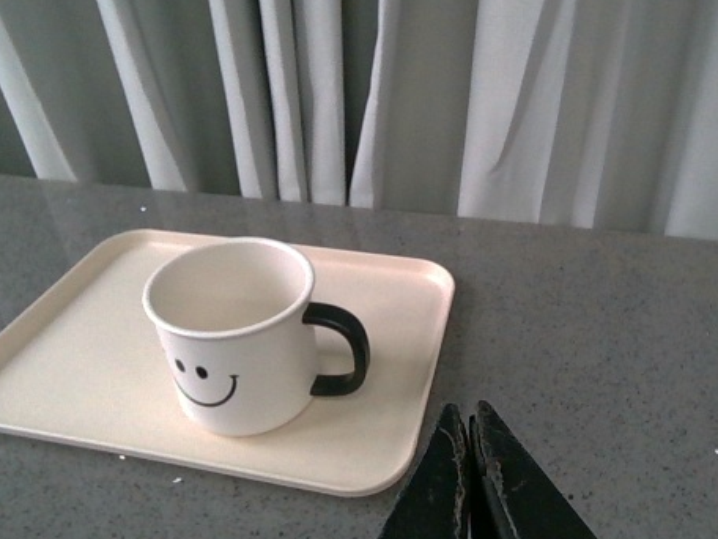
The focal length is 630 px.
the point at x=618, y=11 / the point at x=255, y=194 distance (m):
0.371
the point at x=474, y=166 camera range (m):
0.554
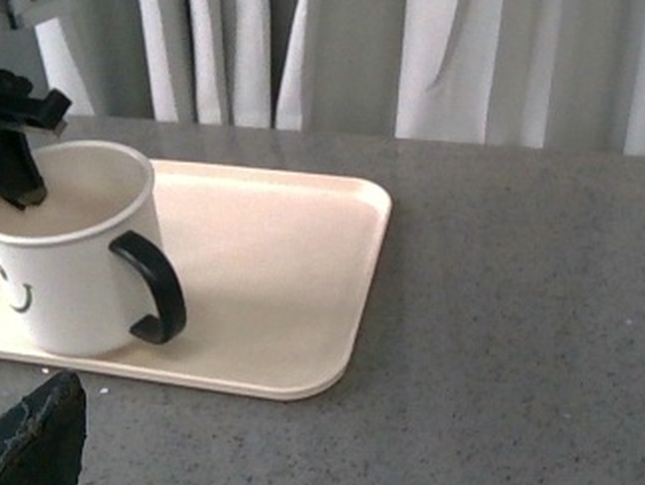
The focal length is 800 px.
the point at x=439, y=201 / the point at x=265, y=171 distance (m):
0.136
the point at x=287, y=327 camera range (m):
0.479
